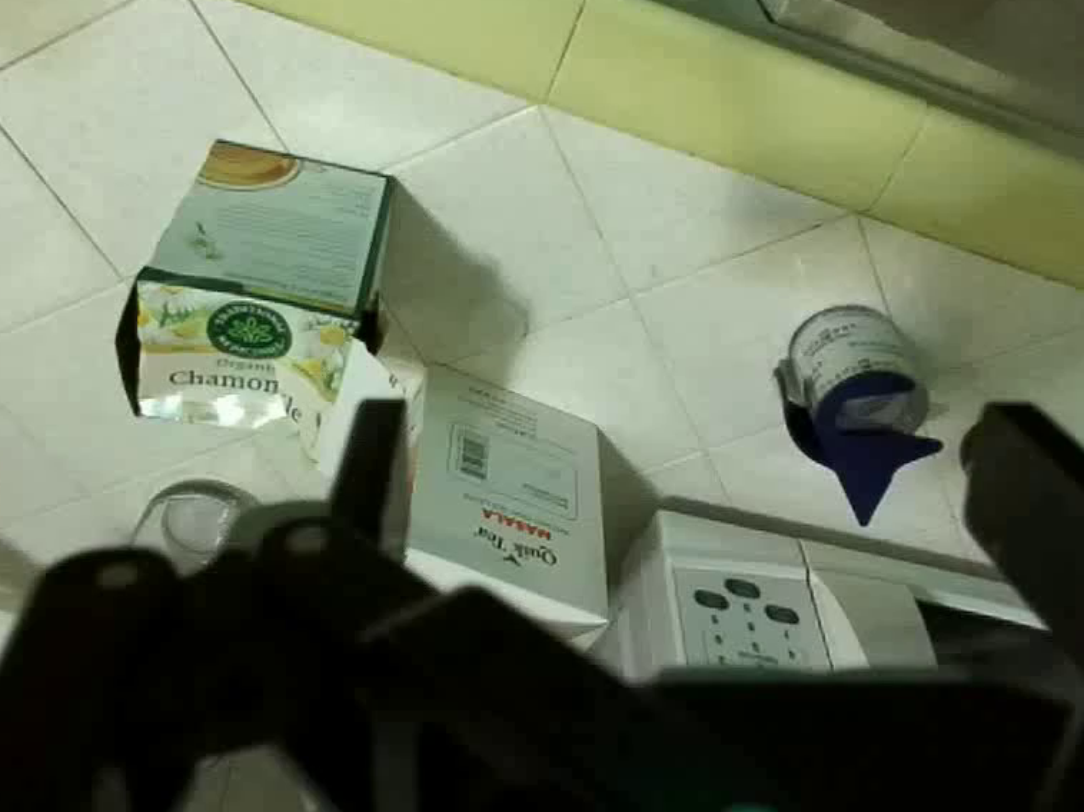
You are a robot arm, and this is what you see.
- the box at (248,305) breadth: 81 millimetres.
